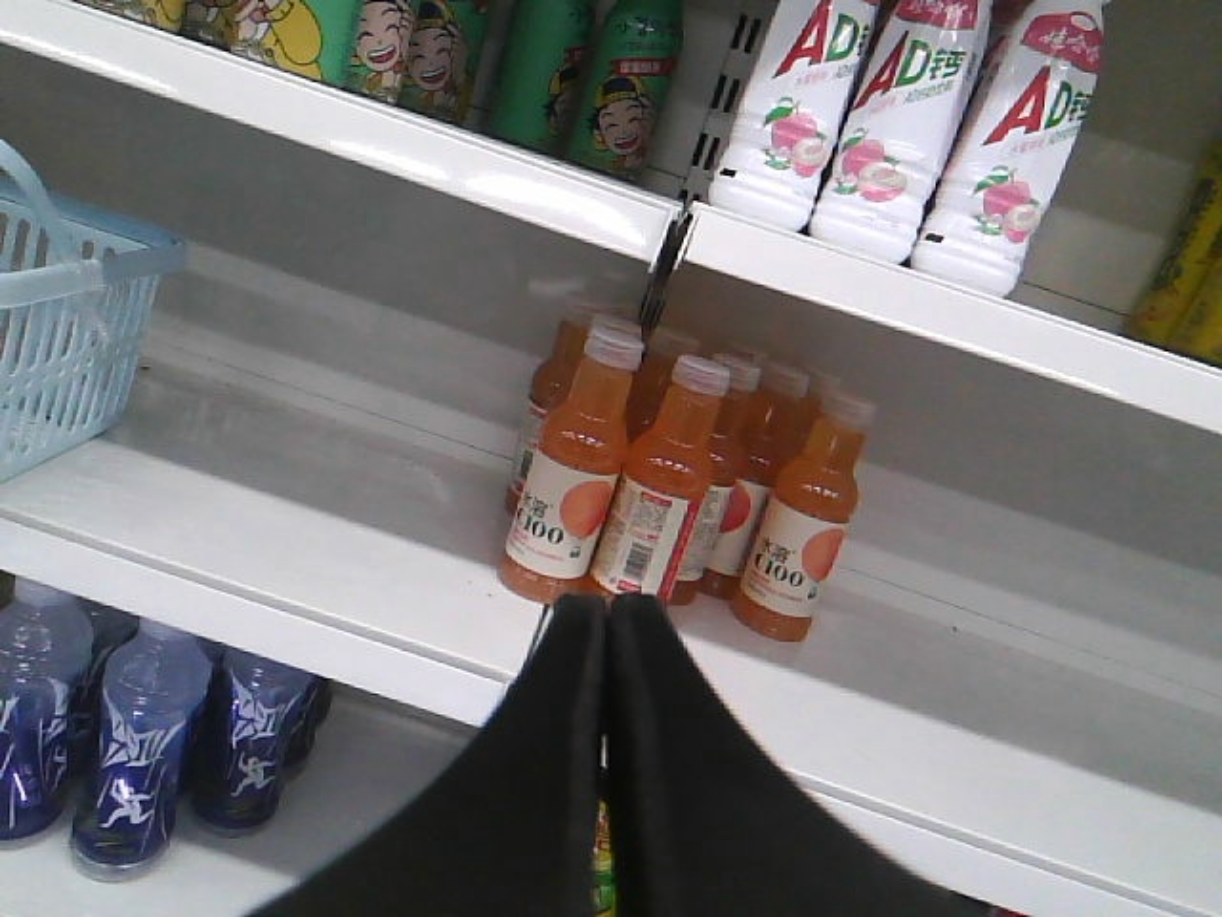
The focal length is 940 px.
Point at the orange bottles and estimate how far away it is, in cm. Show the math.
Location: (659, 488)
Edges: (622, 464), (706, 492)
Size in the image = √((706 − 622)² + (492 − 464)²) = 89 px
Physical size ≈ 6.1 cm
Distance = focal length × physical size / size in the image = 940 × 6.1 / 89 = 64.4 cm
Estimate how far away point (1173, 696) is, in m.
0.878
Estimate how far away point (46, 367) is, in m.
0.583
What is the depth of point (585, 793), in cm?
7.4
